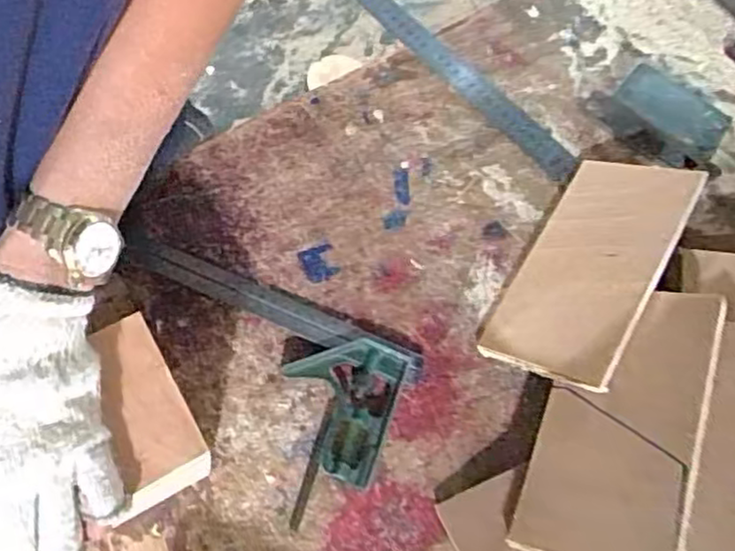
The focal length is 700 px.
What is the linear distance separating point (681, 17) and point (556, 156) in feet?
0.708

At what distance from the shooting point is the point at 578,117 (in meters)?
0.640

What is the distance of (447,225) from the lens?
1.882ft

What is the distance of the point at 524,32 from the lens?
0.674m

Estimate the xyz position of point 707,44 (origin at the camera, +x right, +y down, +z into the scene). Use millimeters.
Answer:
(310, -218, 701)

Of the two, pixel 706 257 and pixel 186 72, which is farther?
pixel 706 257

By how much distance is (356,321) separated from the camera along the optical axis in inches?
20.81

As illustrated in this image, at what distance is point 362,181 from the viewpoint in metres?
0.574

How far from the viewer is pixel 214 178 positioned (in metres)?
0.547

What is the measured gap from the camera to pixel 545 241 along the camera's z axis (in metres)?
0.580

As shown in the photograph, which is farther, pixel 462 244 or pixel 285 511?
pixel 462 244

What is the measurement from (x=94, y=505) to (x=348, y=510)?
19.8cm

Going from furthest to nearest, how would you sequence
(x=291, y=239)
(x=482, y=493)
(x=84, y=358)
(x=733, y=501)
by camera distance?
(x=291, y=239) > (x=482, y=493) > (x=733, y=501) > (x=84, y=358)

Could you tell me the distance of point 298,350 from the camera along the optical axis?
20.06 inches

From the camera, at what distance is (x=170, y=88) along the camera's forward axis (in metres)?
0.336

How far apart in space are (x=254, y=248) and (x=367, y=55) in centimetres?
106.2

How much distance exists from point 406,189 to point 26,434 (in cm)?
36.4

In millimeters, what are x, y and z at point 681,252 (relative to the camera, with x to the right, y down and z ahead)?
(228, -20, 571)

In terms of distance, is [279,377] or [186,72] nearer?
[186,72]

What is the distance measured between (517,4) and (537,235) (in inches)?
9.87

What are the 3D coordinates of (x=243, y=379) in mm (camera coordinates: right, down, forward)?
(-90, 74, 496)

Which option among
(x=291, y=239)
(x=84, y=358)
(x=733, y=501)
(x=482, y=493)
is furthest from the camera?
(x=291, y=239)

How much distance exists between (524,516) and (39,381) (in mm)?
308
